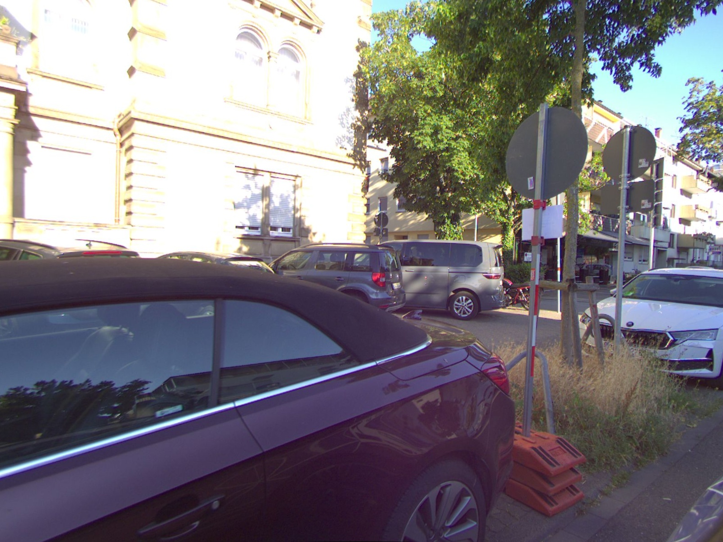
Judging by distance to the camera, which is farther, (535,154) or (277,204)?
(277,204)

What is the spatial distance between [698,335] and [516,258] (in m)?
19.7

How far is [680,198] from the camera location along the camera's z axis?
43.4m

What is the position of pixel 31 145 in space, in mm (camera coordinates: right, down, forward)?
(-8097, -2977, 10974)

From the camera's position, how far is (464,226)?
26.8 m

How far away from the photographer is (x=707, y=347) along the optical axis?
5324mm

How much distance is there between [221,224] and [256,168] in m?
1.99

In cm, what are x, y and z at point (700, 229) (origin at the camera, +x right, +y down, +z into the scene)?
(3707, -443, 4902)

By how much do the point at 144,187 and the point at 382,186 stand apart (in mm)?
22499

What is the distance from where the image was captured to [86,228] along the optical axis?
10.6 metres

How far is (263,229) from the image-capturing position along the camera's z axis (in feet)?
44.6

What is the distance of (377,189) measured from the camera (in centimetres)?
3273

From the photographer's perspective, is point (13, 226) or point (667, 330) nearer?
point (667, 330)

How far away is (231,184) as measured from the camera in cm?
1271

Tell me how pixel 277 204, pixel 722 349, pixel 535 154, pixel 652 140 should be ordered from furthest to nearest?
pixel 277 204 > pixel 722 349 > pixel 652 140 > pixel 535 154

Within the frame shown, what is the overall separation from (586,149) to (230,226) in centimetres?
1114

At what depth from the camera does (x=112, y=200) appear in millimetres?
12161

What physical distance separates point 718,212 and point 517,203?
40.2 metres

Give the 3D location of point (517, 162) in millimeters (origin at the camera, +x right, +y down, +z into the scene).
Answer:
(1109, -742, 3185)

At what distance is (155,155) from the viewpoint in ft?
37.2

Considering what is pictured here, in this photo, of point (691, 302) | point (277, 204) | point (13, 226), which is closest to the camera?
point (691, 302)

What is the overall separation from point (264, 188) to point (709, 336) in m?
11.3

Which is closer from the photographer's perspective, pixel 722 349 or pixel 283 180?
pixel 722 349
